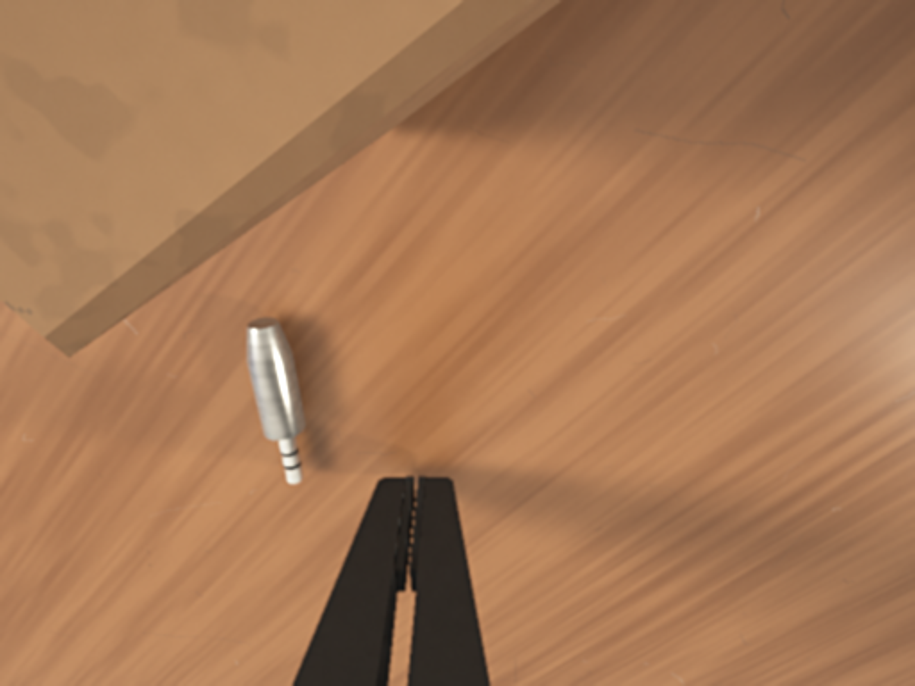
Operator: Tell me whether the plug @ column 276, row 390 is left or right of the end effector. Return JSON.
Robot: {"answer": "left"}
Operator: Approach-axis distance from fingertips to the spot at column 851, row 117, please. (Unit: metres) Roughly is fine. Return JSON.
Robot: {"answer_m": 0.01}
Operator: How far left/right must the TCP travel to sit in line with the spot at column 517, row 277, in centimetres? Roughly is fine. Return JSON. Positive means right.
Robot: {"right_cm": 2}
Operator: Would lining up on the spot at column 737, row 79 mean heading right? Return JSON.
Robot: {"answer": true}
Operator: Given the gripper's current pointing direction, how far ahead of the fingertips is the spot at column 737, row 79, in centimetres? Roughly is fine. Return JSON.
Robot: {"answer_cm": 1}
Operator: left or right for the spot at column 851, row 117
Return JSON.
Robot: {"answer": "right"}
